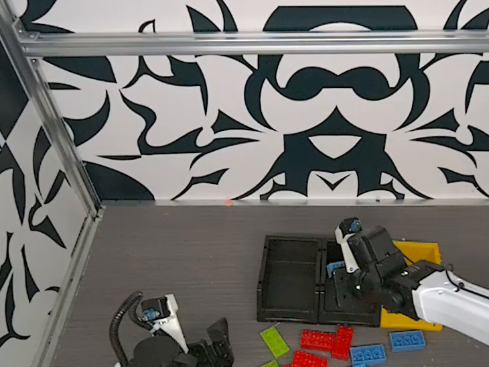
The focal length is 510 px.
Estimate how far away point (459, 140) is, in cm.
116.9
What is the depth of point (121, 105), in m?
1.075
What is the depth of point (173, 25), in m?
0.946
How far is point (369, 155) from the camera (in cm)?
118.4
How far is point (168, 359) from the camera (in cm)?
63.6
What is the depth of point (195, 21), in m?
0.940
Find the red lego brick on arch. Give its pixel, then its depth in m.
(304, 359), 0.934 m
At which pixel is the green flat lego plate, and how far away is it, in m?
(271, 337), 0.998 m
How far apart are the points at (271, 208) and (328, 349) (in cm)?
45.3
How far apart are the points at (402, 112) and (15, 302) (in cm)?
87.0
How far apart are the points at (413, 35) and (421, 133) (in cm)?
22.9
